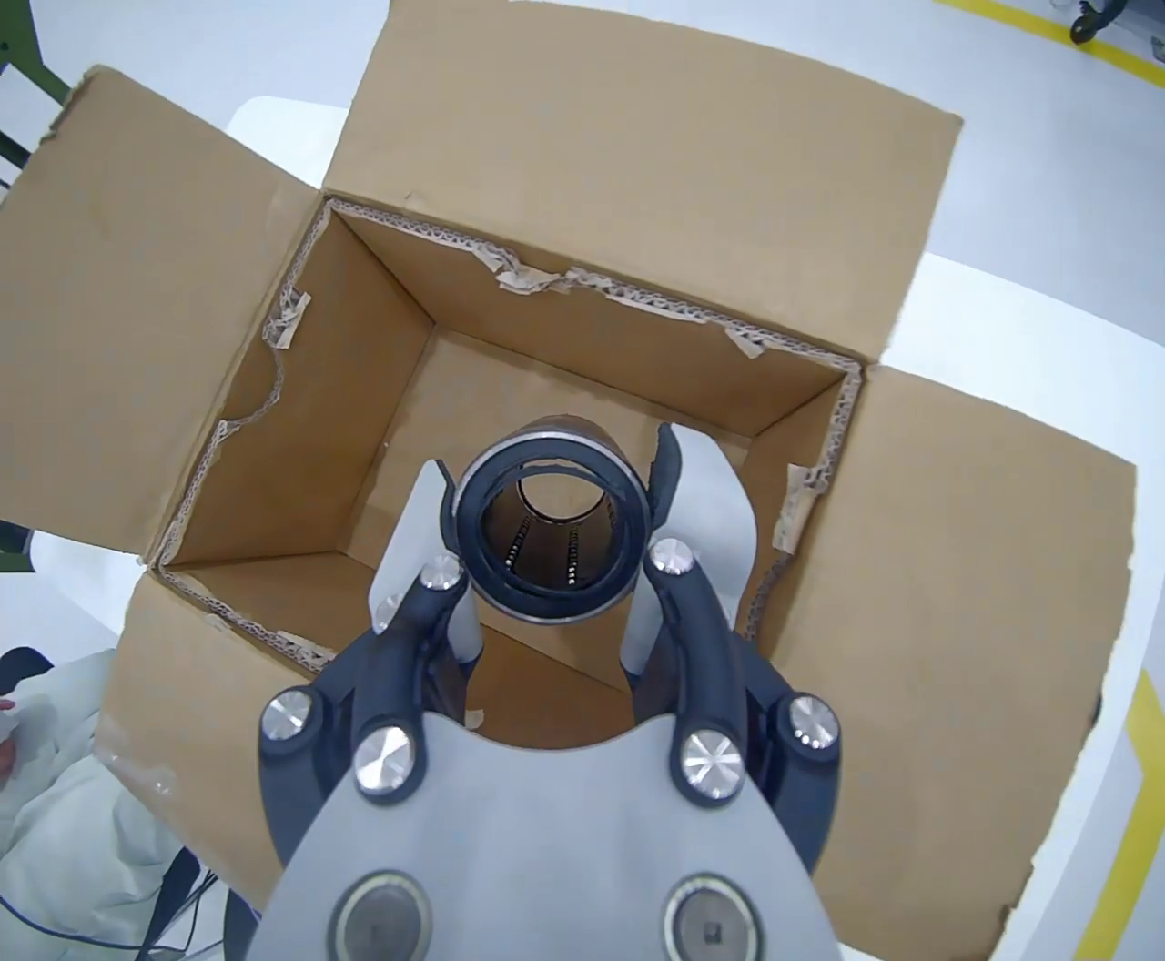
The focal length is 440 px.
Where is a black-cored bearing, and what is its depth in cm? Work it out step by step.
Pixel: (543, 569)
Edge pixels: (502, 439), (603, 610)
Size in pixels = √((603 − 502)² + (610 − 439)²) = 199 px
Real size ≈ 4.6 cm
Distance = focal length × real size / size in pixels = 440 × 4.6 / 199 = 10.2 cm
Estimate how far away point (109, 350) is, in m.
0.199
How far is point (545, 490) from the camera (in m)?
0.349
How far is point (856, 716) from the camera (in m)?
0.168
